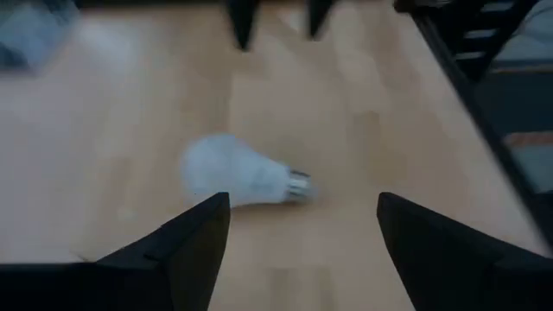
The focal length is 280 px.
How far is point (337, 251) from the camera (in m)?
0.211
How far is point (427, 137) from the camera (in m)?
0.271
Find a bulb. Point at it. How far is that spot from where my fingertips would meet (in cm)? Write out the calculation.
Where the fingertips would meet: pixel (304, 206), depth ≈ 11.0 cm
Bulb: pixel (223, 168), depth ≈ 20.5 cm
Forward = object depth − fingertip depth = 20.5 − 11.0 = 9.5 cm
Right of the fingertips ≈ -5.0 cm
Down from the fingertips ≈ -1.2 cm
Total distance = √(forward² + right² + down²) = √(9.5² + (-5.0)² + (-1.2)²) = 10.8 cm
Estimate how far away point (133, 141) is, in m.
0.284
